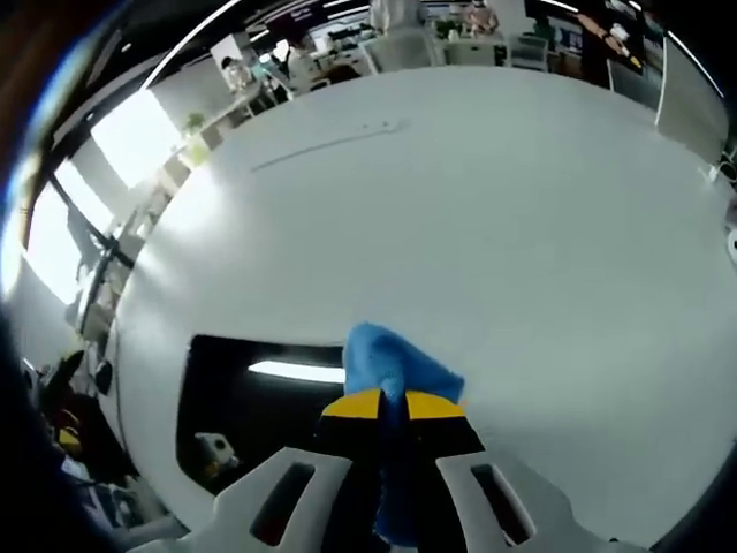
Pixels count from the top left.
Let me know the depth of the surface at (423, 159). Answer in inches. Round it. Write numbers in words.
ten inches
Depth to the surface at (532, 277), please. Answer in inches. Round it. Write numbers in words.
six inches
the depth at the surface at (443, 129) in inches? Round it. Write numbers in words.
twelve inches
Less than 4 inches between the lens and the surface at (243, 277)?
no
